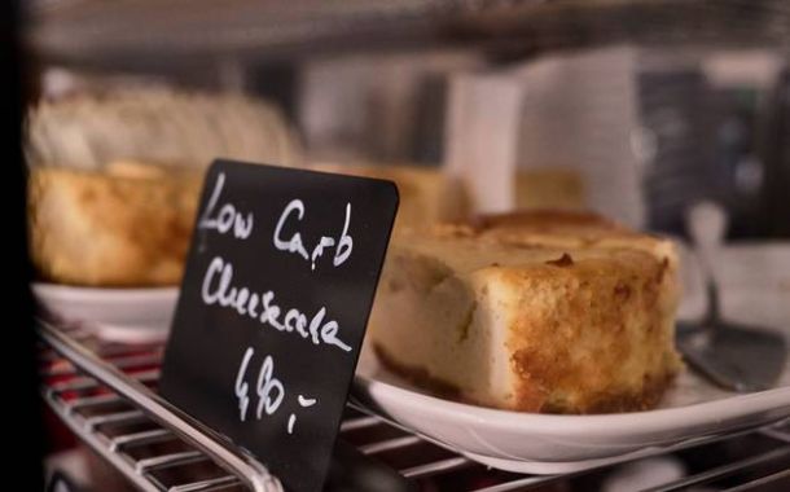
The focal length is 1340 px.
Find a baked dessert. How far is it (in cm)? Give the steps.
Pixel: (531, 313)
Opposite edges: (376, 303), (674, 321)
Size in pixels = sqrt((674 - 376)**2 + (321 - 303)**2) = 299 px
Actual size ~ 12.9 cm
Depth = focal length * actual size / size in pixels = 1340 * 12.9 / 299 = 57.8 cm
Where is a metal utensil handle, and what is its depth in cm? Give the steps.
Pixel: (707, 247)
Opposite edges: (705, 202), (712, 324)
Size in pixels = sqrt((712 - 705)**2 + (324 - 202)**2) = 122 px
Actual size ~ 6.9 cm
Depth = focal length * actual size / size in pixels = 1340 * 6.9 / 122 = 75.8 cm
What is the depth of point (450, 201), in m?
0.863
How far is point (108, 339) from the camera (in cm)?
75.3
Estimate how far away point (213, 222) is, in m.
0.616
